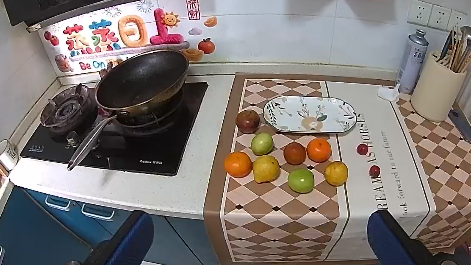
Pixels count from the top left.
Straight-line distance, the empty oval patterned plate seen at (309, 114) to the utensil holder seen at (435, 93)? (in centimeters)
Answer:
43.0cm
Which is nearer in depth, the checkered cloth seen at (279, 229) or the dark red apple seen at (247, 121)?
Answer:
The checkered cloth
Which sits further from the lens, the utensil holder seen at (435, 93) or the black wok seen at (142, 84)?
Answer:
The black wok
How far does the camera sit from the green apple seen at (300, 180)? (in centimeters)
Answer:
57.2cm
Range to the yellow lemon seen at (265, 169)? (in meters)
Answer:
0.592m
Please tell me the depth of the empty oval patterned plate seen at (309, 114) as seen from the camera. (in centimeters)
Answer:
77.5cm
